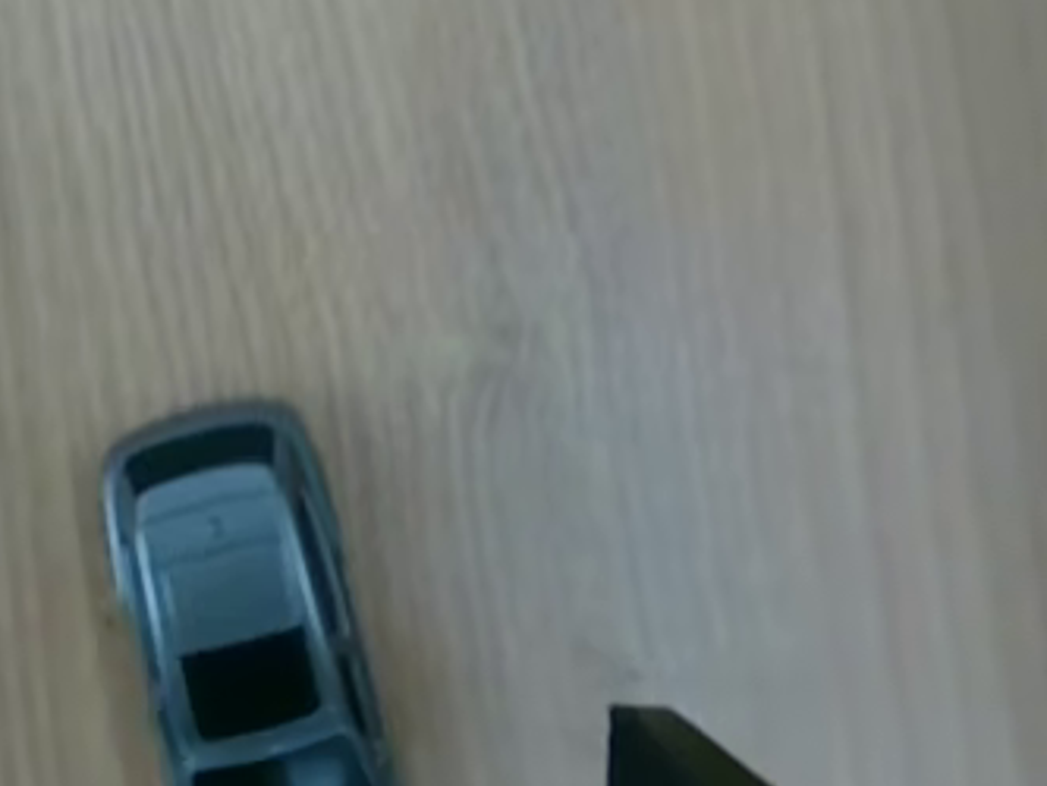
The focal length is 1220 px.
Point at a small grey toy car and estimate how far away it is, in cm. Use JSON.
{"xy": [249, 686], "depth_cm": 13.4}
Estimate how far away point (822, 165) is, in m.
0.170
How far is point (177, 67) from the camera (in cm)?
15.9
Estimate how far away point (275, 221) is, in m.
0.160
